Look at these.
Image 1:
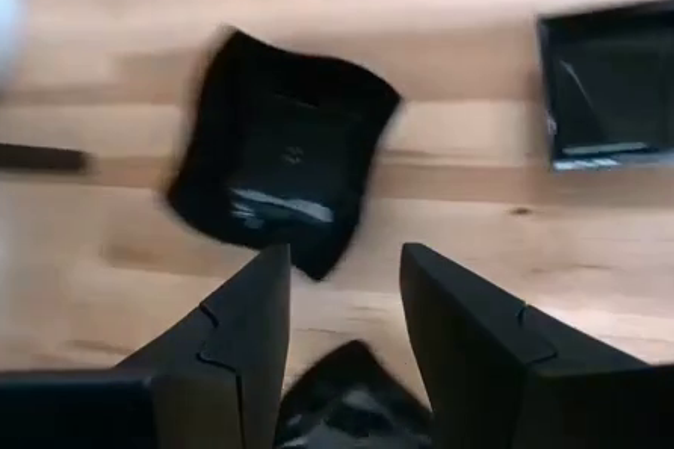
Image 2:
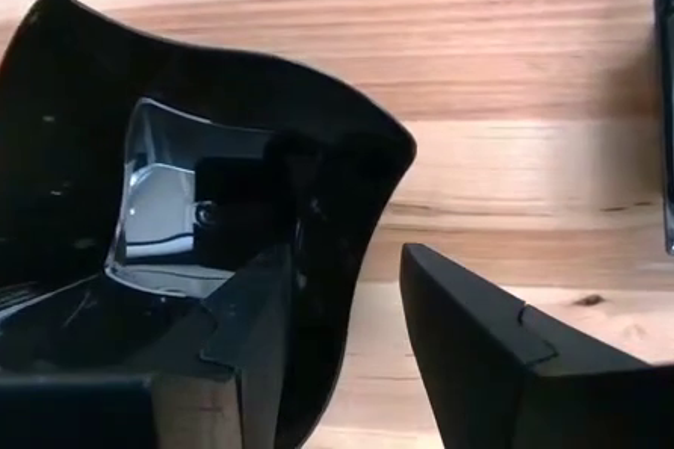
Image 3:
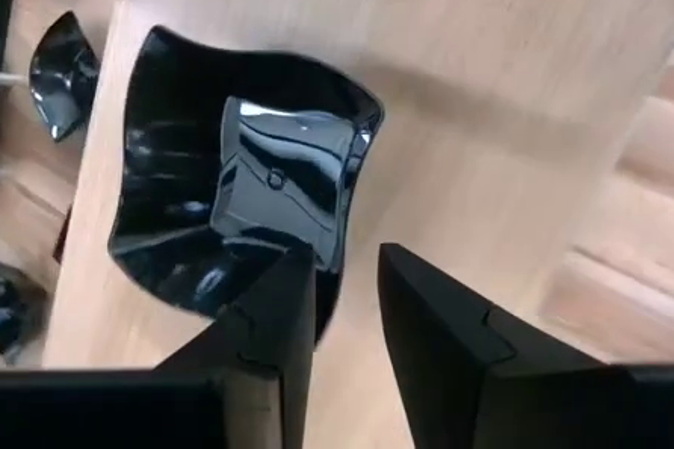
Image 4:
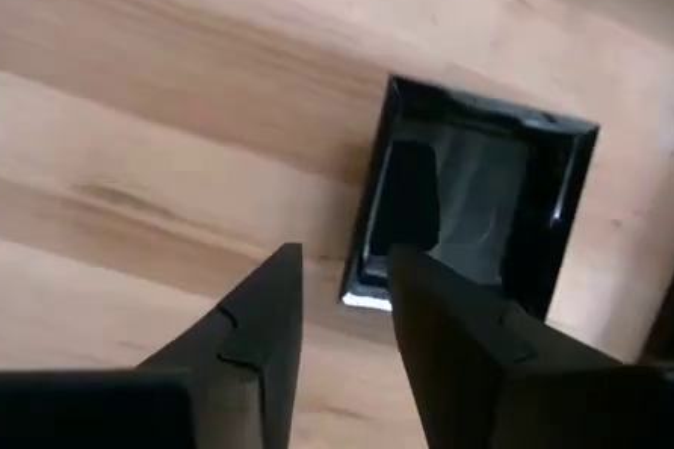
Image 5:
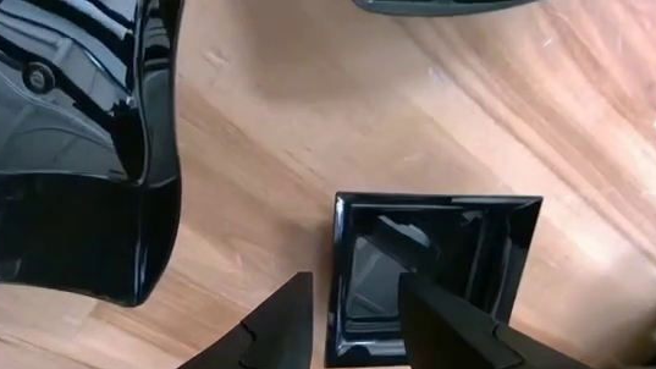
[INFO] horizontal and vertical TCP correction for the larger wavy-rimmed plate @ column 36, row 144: left 8.5cm; up 3.8cm
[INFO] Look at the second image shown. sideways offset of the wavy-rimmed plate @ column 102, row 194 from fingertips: left 6.6cm
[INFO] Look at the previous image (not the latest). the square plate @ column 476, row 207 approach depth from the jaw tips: 3.5cm
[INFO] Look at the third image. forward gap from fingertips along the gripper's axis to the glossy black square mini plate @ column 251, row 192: 4.6cm
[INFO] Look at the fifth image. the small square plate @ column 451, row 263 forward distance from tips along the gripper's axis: 2.8cm
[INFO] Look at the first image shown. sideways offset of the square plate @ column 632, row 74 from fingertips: right 12.2cm
